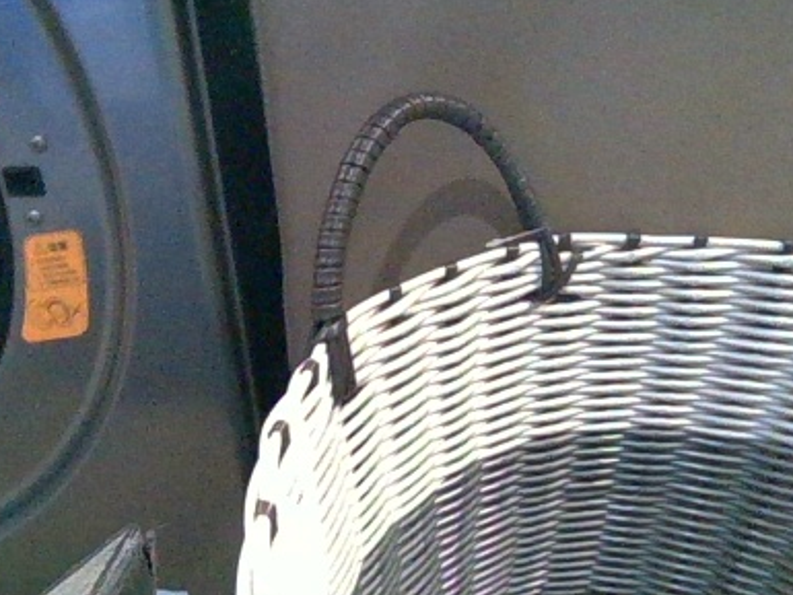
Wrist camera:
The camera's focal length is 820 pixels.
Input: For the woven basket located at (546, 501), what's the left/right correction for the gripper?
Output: 7.0 centimeters right.
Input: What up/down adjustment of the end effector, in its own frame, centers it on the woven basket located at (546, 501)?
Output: 22.4 centimeters down.
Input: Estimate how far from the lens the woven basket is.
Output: ~44.9 centimeters.
